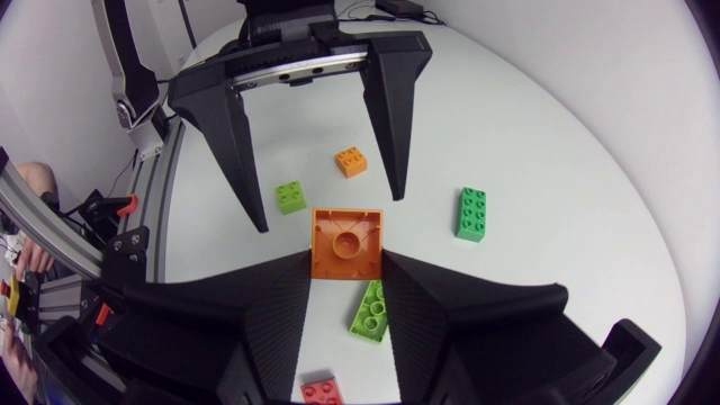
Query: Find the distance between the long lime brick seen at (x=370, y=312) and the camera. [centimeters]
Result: About 21.5 cm from the camera.
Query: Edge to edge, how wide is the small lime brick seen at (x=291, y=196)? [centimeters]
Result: That'd be about 3.2 cm.
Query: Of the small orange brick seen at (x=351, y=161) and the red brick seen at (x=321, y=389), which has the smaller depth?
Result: The red brick is closer.
